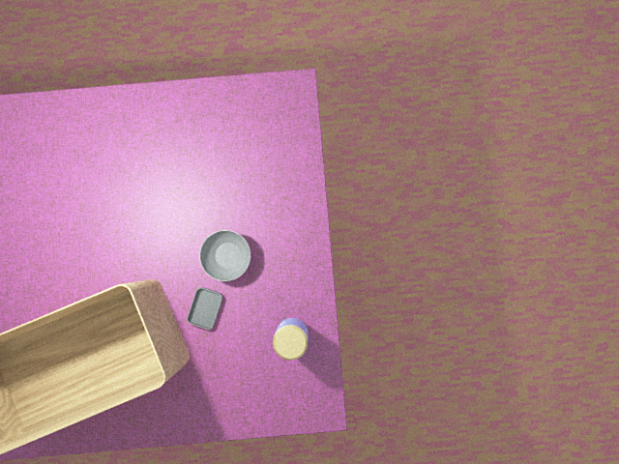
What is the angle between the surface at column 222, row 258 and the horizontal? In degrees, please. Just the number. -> 0
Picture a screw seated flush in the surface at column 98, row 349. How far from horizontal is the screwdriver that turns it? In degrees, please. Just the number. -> 90
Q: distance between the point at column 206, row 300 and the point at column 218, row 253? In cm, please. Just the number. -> 10.0
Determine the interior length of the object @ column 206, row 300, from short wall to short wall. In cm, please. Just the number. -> 7.5
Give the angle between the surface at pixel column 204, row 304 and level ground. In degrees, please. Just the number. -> 0
